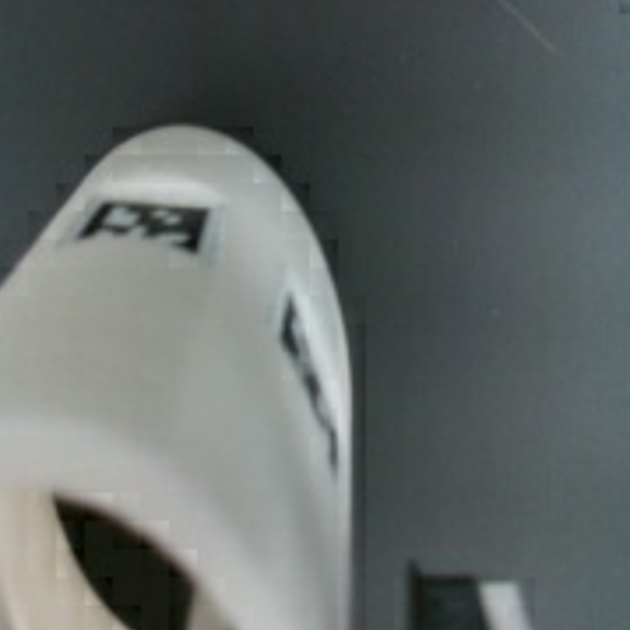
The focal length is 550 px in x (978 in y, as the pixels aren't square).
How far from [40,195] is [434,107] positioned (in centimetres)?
10.6

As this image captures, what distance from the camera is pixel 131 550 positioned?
156mm

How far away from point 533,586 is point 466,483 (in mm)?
28

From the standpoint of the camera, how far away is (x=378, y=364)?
0.16 meters

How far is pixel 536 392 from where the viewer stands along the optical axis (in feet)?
0.53

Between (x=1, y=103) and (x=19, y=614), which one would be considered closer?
(x=19, y=614)

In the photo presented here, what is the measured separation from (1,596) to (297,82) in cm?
9.7

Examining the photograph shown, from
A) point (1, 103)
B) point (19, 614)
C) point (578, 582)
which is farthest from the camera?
point (578, 582)

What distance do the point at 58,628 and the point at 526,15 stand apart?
0.491 feet

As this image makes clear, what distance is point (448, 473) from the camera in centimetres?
16.3

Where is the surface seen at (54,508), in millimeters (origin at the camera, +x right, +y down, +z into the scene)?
(-71, 30, 153)

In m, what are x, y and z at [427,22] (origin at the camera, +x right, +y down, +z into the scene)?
(0.030, -0.044, 0.149)

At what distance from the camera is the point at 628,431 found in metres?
0.17

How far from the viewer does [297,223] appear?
5.58 inches

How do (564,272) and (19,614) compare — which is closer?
(19,614)

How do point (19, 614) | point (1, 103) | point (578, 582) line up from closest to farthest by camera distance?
1. point (19, 614)
2. point (1, 103)
3. point (578, 582)

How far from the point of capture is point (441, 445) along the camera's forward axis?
0.16 meters

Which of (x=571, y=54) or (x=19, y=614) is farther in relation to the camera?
(x=571, y=54)

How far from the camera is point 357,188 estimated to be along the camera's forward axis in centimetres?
15.2

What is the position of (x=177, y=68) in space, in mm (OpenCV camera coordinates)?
(-36, -36, 146)

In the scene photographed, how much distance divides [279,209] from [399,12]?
0.148ft

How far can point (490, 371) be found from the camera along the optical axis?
0.527 feet

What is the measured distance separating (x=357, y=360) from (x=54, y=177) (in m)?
0.09
